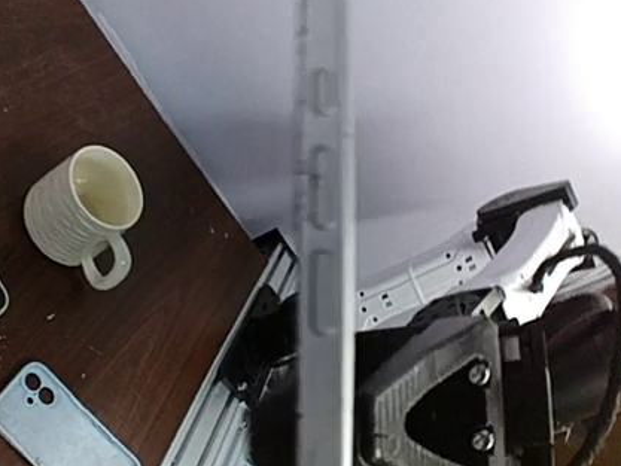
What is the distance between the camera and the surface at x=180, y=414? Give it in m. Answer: 0.516m
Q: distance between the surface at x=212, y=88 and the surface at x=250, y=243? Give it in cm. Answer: 24.9cm
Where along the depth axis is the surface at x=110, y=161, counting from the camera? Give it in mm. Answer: 472mm
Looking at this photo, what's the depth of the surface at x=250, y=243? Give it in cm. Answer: 77.9cm
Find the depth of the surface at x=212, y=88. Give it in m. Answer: 0.748m
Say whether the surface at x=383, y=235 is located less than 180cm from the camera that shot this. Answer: yes
